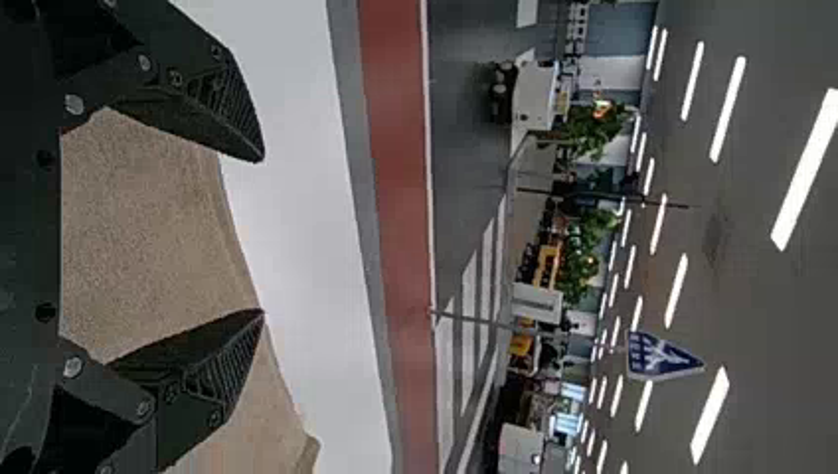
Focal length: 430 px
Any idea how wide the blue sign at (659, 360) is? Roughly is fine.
Around 45 cm
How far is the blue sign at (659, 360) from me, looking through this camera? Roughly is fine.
Around 295 cm
